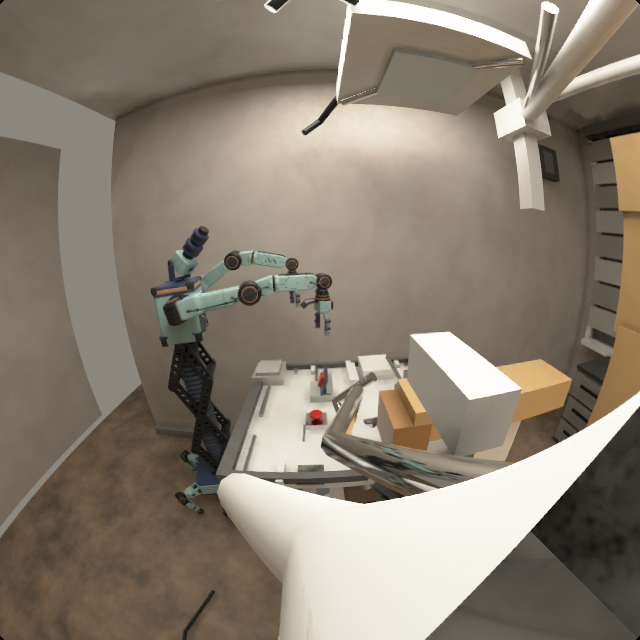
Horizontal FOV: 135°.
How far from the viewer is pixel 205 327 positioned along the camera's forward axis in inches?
47.57

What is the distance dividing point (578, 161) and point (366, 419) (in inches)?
125.97

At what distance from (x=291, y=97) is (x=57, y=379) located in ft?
10.687

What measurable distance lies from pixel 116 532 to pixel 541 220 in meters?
4.097

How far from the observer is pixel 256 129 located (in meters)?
1.544

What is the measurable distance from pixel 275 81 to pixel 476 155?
63.66 inches

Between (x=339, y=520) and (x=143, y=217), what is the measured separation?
2297mm

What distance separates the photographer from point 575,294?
189.2 cm

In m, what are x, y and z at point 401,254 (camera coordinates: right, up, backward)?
(0.573, 0.461, -1.811)

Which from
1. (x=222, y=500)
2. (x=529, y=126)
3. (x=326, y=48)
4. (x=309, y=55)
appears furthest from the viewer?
(x=309, y=55)

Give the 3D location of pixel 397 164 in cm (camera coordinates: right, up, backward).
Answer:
(54.2, 108.7, -162.9)

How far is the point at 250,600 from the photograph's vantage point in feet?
2.703

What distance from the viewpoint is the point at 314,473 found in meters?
0.783

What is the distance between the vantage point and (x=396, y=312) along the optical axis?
1929 mm

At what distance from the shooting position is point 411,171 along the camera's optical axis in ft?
5.385

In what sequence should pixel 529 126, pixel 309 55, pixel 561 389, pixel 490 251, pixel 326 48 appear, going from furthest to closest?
pixel 490 251 → pixel 309 55 → pixel 326 48 → pixel 529 126 → pixel 561 389

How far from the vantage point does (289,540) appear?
0.105 meters

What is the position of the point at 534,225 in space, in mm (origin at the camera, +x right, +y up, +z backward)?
(1849, 814, -1723)

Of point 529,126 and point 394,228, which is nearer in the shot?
point 529,126

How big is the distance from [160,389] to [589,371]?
360.4 cm

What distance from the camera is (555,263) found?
5.940 ft

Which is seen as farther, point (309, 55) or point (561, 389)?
point (309, 55)

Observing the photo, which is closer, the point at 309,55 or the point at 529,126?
the point at 529,126
